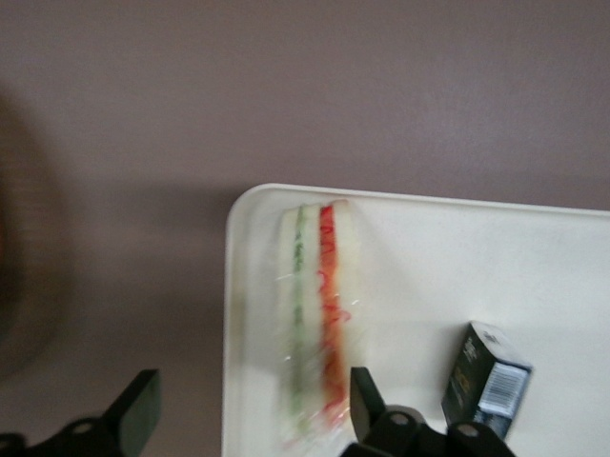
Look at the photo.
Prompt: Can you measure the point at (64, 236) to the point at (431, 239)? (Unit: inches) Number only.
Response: 11.4

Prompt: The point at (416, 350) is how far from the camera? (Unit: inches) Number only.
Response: 11.0

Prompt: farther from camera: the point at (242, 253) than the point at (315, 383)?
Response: Yes.

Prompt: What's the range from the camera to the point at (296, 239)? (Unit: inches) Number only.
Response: 10.2

